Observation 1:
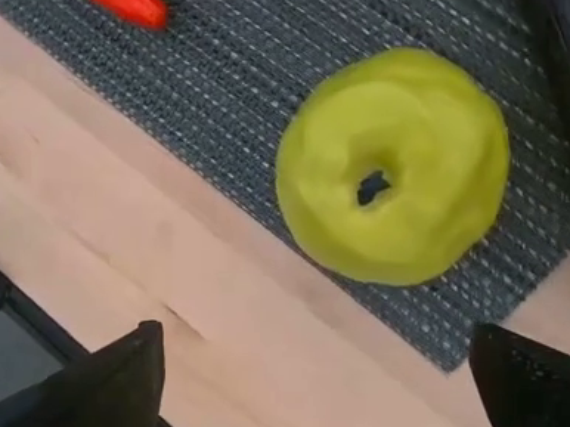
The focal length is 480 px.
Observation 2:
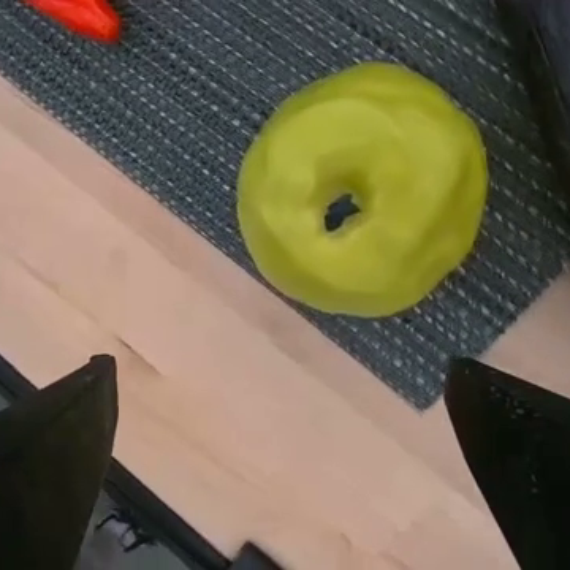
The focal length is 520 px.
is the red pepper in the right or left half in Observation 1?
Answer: Left.
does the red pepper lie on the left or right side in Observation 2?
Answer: Left.
